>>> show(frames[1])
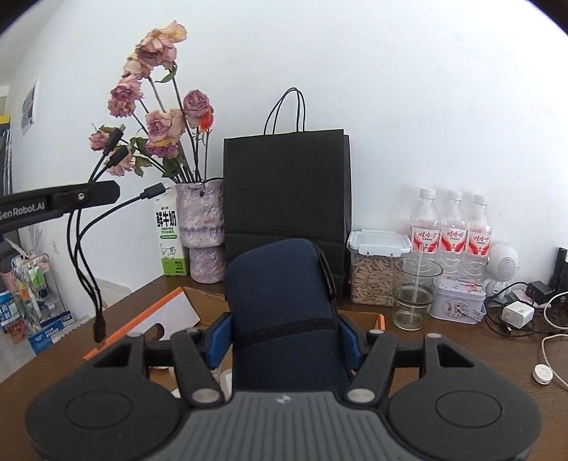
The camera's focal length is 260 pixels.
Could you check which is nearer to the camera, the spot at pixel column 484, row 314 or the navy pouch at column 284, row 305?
The navy pouch at column 284, row 305.
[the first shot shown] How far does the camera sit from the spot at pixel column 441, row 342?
The spot at pixel column 441, row 342 sits about 77 mm away.
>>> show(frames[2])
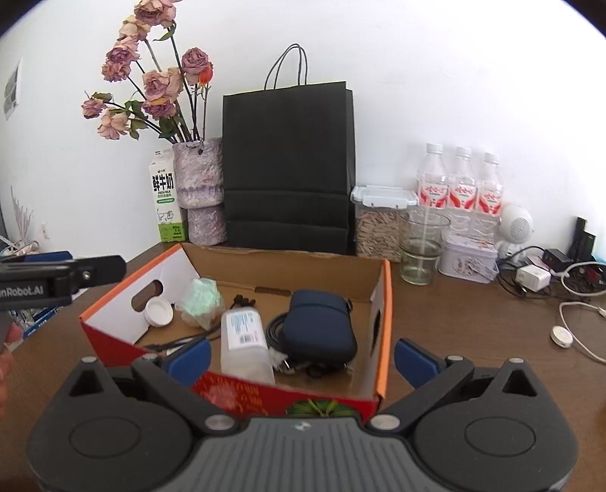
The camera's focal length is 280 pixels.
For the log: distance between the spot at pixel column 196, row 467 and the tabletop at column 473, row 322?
Roughly 404 mm.
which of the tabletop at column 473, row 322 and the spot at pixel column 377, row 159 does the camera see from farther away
The farther one is the spot at pixel column 377, row 159.
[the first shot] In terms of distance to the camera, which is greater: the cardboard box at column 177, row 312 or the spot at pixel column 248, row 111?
The spot at pixel column 248, row 111, it's more distant.
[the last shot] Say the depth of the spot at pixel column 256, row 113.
Maybe 464 mm.
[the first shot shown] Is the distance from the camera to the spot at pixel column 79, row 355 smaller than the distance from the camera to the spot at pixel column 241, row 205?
yes
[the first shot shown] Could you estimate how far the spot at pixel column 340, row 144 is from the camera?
Maybe 410 mm.
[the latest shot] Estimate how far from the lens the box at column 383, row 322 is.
Close to 258 mm.
